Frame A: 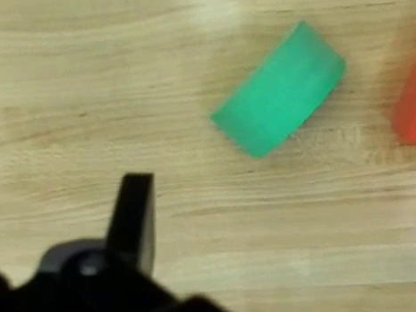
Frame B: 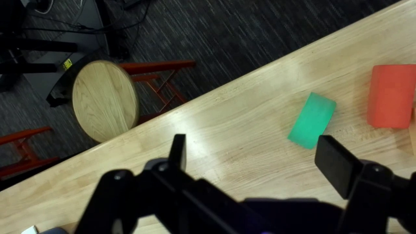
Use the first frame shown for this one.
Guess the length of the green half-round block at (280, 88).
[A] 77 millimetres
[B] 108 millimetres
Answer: [A]
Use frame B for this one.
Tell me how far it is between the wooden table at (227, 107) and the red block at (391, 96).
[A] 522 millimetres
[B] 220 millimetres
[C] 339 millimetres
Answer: [B]
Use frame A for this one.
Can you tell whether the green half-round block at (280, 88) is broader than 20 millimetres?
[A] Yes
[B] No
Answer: [A]
